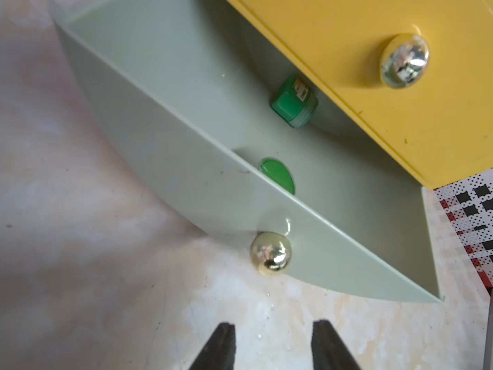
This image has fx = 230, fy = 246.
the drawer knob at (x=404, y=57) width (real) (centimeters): 2.0
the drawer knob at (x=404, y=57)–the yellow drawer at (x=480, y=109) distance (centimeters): 6.2
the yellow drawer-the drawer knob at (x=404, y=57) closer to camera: drawer knob
